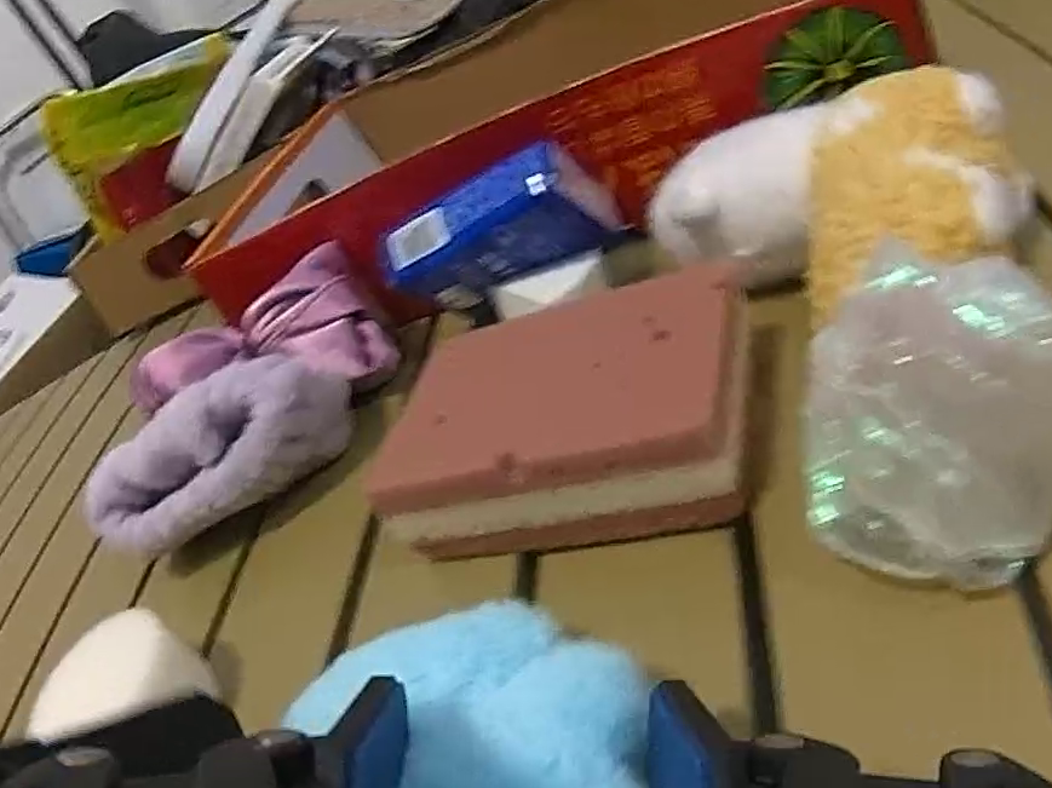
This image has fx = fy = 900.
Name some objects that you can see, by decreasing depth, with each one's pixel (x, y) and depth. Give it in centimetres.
yellow snack bag: [113, 142], 55.4 cm
blue small box: [534, 208], 29.6 cm
white round object: [130, 662], 23.8 cm
pink sponge block: [621, 414], 21.6 cm
yellow white plush toy: [921, 157], 19.7 cm

